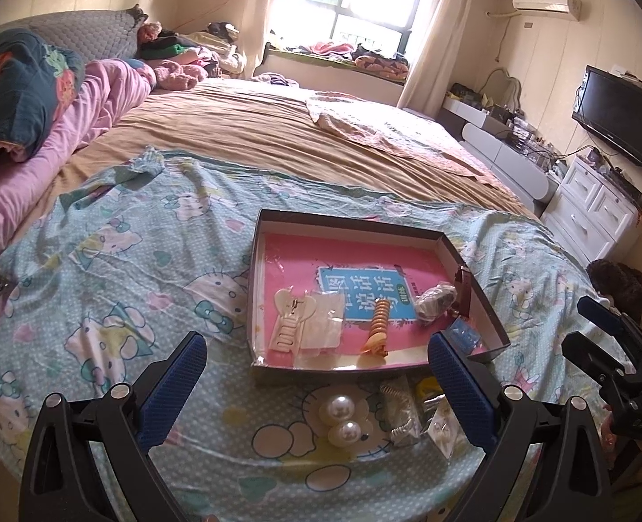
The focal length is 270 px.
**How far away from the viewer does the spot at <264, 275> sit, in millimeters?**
I'd estimate 319 millimeters.

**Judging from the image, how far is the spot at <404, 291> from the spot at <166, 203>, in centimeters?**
roughly 38.5 centimeters

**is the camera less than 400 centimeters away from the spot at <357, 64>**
yes

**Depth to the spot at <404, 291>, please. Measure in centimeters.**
35.0 centimeters.

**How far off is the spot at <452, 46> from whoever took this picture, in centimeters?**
Close to 188.3 centimeters.

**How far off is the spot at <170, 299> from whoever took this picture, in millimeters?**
Estimated at 262 millimeters.

